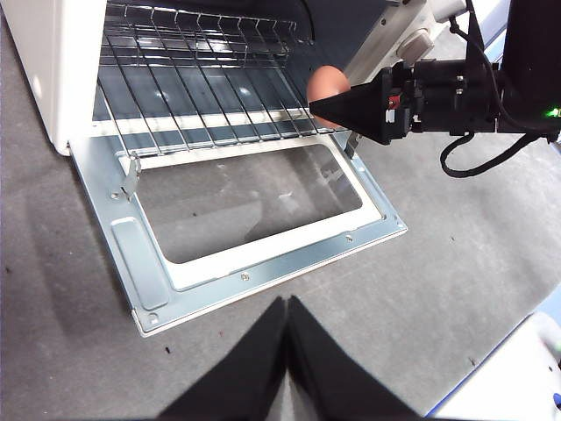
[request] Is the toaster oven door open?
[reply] Yes, it's open.
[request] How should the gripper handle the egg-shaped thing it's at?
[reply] Grip it gently around its middle and lift it clear of the wire rack before moving sideways.
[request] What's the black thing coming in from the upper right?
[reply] It's a robot gripper arm with a cable looped alongside it.
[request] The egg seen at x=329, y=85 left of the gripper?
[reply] No.
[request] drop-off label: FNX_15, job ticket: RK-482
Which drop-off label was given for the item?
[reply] The drop-off label is FNX_15.
